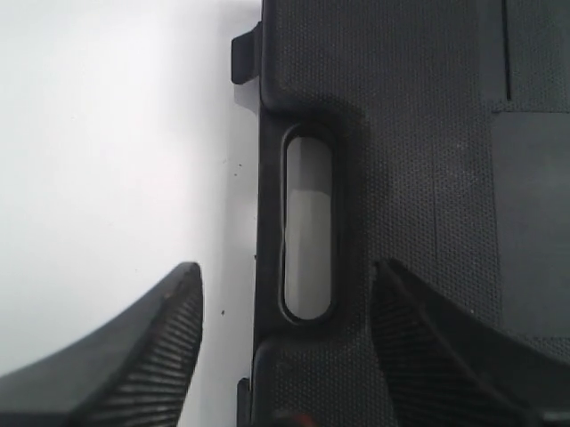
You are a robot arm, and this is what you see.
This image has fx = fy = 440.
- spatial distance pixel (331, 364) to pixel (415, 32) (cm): 15.0
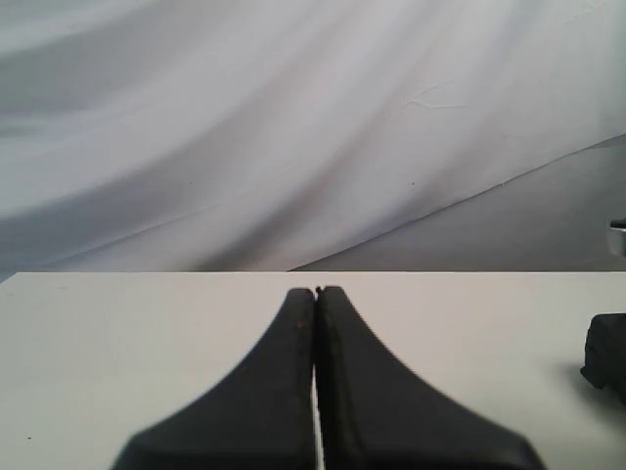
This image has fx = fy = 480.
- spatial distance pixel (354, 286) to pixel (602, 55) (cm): 61.4
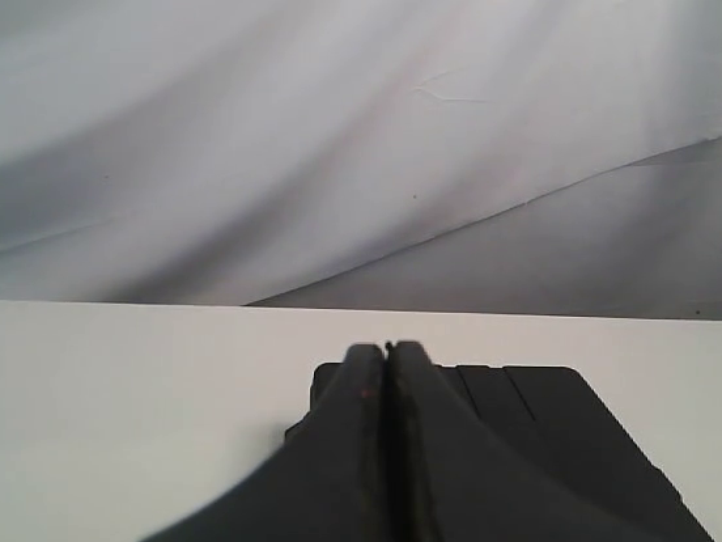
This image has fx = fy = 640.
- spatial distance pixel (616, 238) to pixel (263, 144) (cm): 57.2
